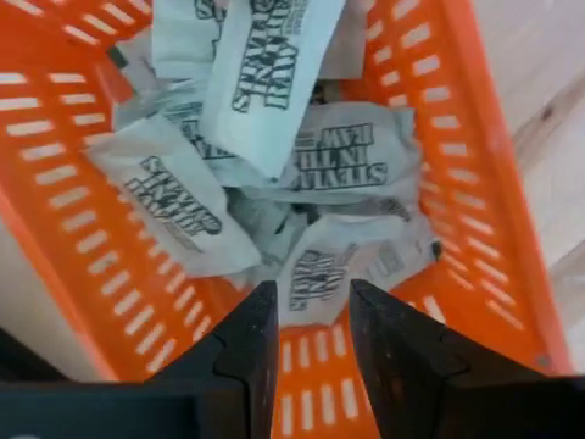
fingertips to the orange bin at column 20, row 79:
99 mm
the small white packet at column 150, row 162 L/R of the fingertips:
left
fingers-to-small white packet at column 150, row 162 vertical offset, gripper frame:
up 31 mm
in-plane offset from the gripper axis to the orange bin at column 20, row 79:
left 80 mm, up 56 mm
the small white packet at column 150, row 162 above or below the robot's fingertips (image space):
above
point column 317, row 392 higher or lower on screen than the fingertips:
lower
